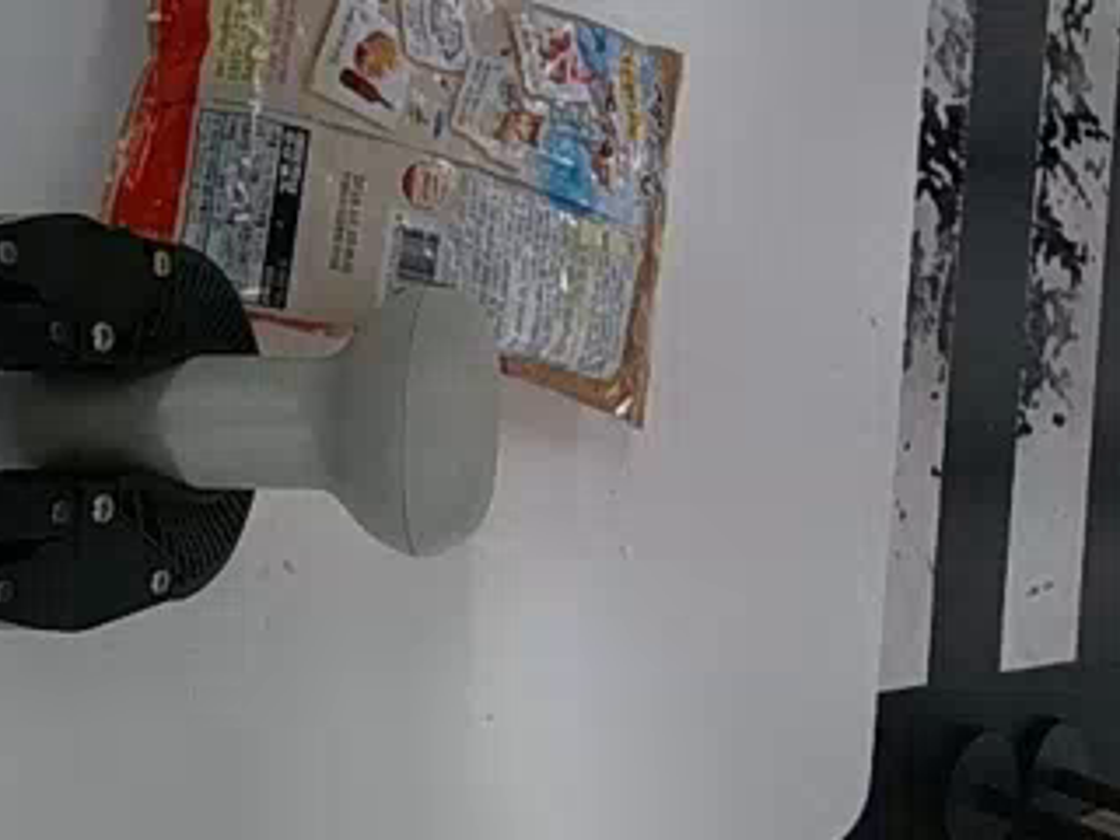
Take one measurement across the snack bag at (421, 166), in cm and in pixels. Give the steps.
True size ~ 20.3 cm
Opposite edges: (143, 88), (661, 235)
Size in the image = sqrt((661 - 143)**2 + (235 - 88)**2) = 538 px
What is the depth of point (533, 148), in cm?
28.7
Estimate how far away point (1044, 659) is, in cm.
207.1
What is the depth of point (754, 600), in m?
0.419
